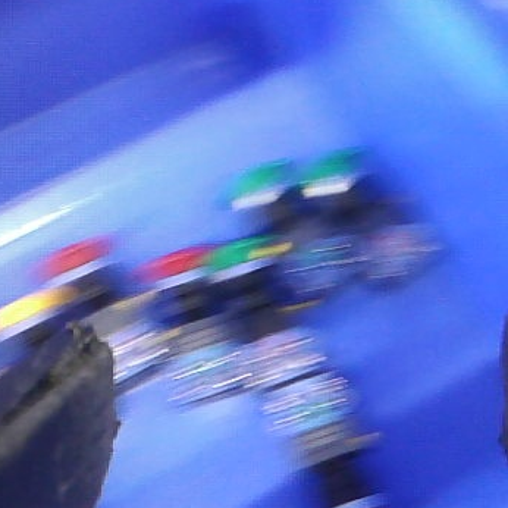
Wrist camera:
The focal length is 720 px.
> How far do I need to slide sideways to line up with the red button at (77,256)? Give it in centimetres.
That's 10.9 centimetres left.
> Looking down the gripper's axis, how far ahead of the tips is the red button at (77,256)? Give it in centimetres.
24.3 centimetres along the approach axis.
